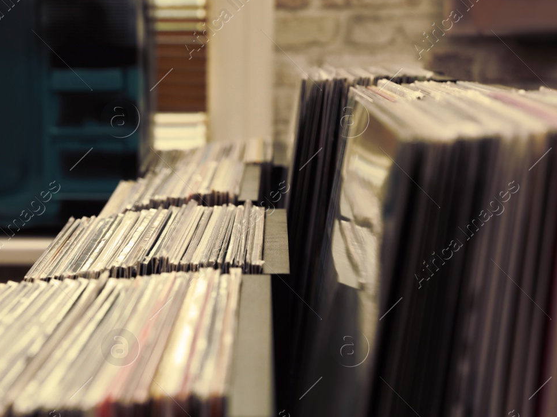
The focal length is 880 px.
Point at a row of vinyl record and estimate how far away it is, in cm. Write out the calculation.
Location: (157, 242)
Edge pixels: (28, 270), (262, 231)
Size in the image = sqrt((262 - 28)**2 + (270 - 231)**2) = 237 px
Actual size ~ 27.0 cm
Distance from the camera = focal length * actual size / size in the image = 880 * 27.0 / 237 = 100.3 cm
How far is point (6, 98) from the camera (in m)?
2.03
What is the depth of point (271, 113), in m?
2.06
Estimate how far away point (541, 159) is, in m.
0.65
